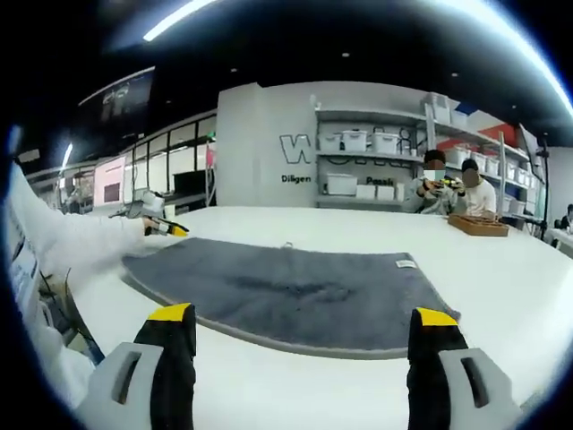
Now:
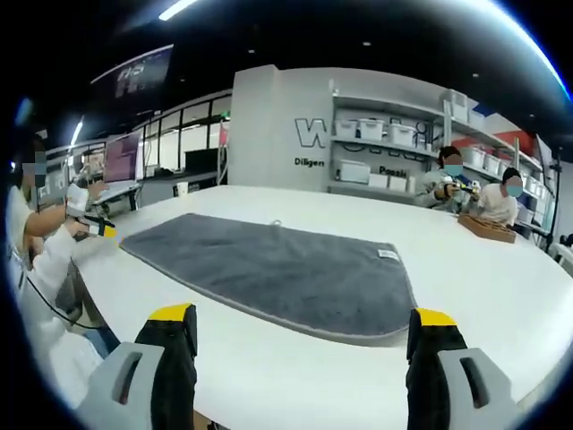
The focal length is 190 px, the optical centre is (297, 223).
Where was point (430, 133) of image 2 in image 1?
[413, 138]
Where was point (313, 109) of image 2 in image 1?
[297, 125]
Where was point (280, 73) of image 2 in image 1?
[263, 91]
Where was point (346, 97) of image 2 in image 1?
[329, 110]
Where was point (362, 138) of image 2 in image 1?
[346, 150]
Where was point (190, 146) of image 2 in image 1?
[178, 168]
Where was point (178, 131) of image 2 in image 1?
[166, 153]
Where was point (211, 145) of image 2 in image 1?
[199, 167]
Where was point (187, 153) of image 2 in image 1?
[176, 176]
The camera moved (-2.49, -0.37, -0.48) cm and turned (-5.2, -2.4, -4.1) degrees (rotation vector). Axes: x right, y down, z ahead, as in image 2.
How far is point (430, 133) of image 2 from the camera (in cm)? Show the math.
Same point in image 1: (413, 138)
Lens distortion: too large to triangulate
Depth by eye ~ 209.9 cm
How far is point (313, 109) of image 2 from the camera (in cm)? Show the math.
Same point in image 1: (297, 125)
Lens distortion: too large to triangulate
Depth by eye ~ 250.7 cm
